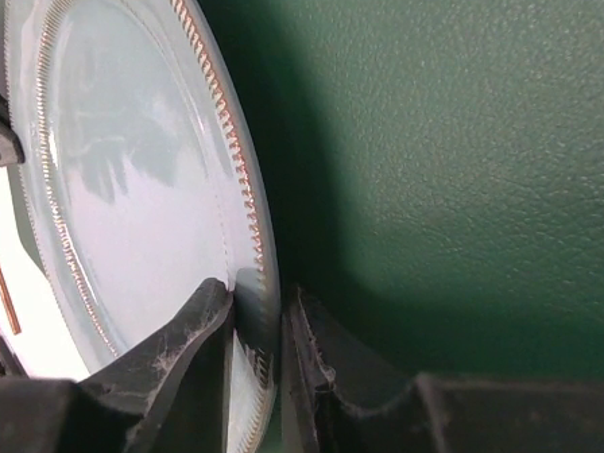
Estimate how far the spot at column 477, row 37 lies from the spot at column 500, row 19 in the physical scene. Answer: 0.5 centimeters
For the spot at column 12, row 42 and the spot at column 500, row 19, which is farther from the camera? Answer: The spot at column 12, row 42 sits farther back.
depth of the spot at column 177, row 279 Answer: Roughly 19.0 centimeters from the viewpoint.
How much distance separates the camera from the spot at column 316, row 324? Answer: Looks like 10.5 centimeters.
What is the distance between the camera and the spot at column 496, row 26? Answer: Maybe 9.1 centimeters.
